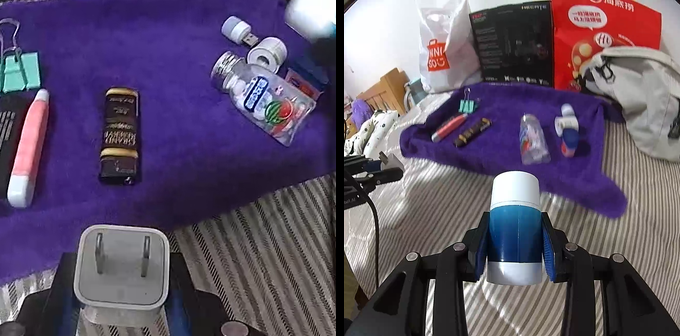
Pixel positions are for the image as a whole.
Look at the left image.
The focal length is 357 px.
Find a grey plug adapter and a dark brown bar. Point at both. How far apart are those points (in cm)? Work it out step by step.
Grey plug adapter: pixel (121, 269), depth ≈ 10.2 cm
Dark brown bar: pixel (121, 135), depth ≈ 22.5 cm
Difference across the image ≈ 5.1 cm
Depth difference = 22.5 − 10.2 = 12.3 cm
Total distance = √(difference across the image² + depth difference²) = √(5.1² + 12.3²) = 13.3 cm
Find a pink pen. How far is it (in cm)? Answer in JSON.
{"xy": [30, 147], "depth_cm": 20.8}
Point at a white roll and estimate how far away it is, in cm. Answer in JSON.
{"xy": [268, 52], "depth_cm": 27.7}
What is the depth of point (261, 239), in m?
0.207
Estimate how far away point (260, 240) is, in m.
0.206
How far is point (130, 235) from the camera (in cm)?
10.7
